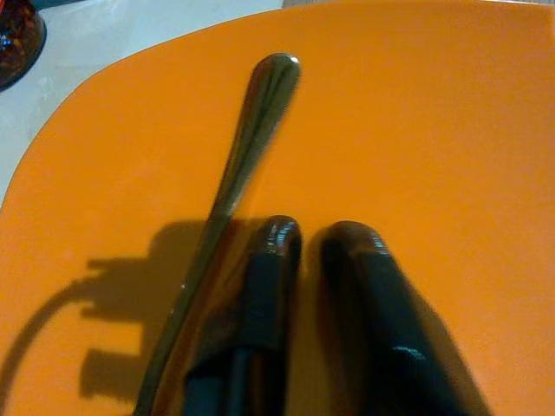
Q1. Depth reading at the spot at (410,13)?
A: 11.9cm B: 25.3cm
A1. A

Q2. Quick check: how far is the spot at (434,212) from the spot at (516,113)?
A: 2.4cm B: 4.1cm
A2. B

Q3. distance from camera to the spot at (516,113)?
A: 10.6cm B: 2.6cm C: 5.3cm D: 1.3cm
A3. A

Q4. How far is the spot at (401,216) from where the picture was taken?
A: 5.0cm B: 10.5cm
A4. B

